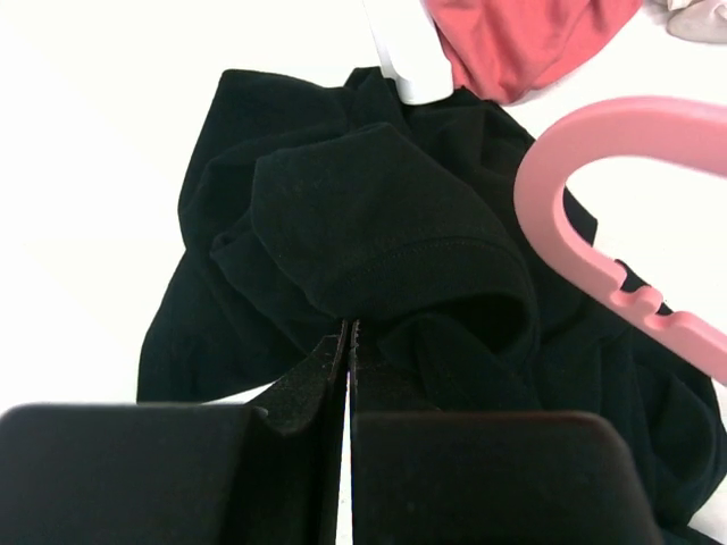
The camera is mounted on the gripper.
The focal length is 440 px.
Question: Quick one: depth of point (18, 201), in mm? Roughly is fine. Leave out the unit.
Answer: 244

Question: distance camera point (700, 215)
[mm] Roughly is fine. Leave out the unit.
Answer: 268

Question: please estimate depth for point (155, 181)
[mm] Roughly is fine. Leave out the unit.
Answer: 248

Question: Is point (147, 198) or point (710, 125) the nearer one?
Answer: point (710, 125)

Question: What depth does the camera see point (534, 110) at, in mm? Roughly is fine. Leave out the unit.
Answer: 261

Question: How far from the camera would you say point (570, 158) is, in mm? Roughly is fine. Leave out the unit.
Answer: 131

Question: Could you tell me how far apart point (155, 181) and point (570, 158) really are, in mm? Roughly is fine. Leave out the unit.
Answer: 217

